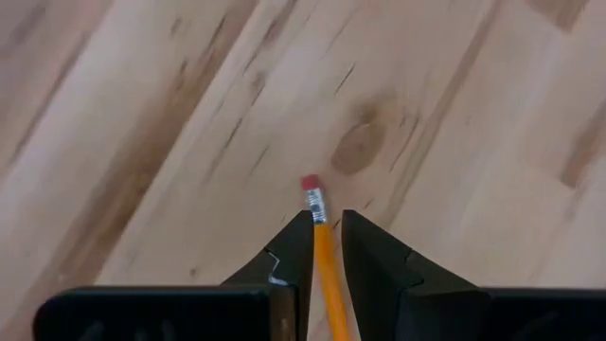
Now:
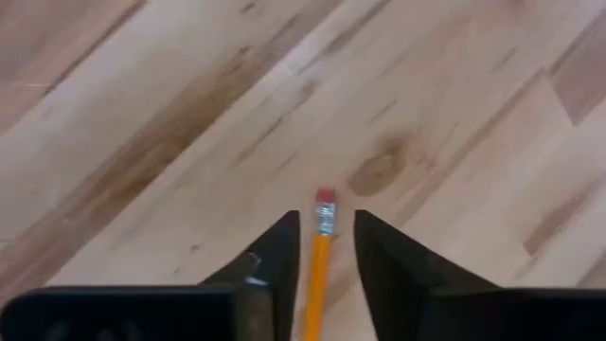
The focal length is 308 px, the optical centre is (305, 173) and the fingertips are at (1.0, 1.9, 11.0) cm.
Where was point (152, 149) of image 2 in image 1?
[125, 182]
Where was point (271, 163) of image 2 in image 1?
[244, 165]
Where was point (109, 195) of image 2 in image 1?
[96, 239]
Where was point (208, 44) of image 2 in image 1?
[149, 71]
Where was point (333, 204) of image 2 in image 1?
[319, 190]
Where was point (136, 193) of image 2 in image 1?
[121, 229]
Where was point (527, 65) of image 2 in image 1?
out of view
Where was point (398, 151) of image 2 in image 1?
[373, 117]
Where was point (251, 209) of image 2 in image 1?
[239, 217]
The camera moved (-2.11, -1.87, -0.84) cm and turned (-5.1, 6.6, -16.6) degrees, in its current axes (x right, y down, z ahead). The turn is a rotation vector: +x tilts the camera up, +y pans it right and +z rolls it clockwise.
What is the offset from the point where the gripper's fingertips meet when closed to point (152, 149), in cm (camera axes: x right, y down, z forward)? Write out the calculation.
In image 1: (125, 182)
Lens distortion: small
Without the rotation = (125, 182) rotated by (5.1, -6.6, 16.6) degrees = (82, 93)
Parallax in x = 82 - 152 = -70 px
Pixels from centre = 82 - 305 = -223 px
Depth = (focal length * move right - pixels from centre * move ahead) / parallax = (308 * (-2.11) - (-223) * (-0.84)) / (-70) = (-649.88 - 187.32) / (-70) = -837.2 / (-70) = 12.0 cm
Right of the camera = (x - centre x) * depth / focal length = (152 - 305) * 12.0 / 308 = -6.0 cm
Down from the camera = (y - centre y) * depth / focal length = (149 - 173) * 12.0 / 308 = -0.9 cm
Offset = (right, down, depth) - fingertips = (-6.0, -0.9, 12.0) - (1.0, 1.9, 11.0) = (-7.0, -2.8, 1.0) cm
Between the fingers? no
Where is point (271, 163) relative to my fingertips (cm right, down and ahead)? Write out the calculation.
In image 1: (244, 165)
Lens distortion: small
Without the rotation = (244, 165) rotated by (5.1, -6.6, 16.6) degrees = (215, 114)
Parallax in x = 215 - 271 = -56 px
Pixels from centre = 215 - 305 = -90 px
Depth = (focal length * move right - pixels from centre * move ahead) / parallax = (308 * (-2.11) - (-90) * (-0.84)) / (-56) = (-649.88 - 75.6) / (-56) = -725.48 / (-56) = 13.0 cm
Right of the camera = (x - centre x) * depth / focal length = (271 - 305) * 13.0 / 308 = -1.4 cm
Down from the camera = (y - centre y) * depth / focal length = (163 - 173) * 13.0 / 308 = -0.4 cm
Offset = (right, down, depth) - fingertips = (-1.4, -0.4, 13.0) - (1.0, 1.9, 11.0) = (-2.4, -2.3, 2.0) cm
Between the fingers? no
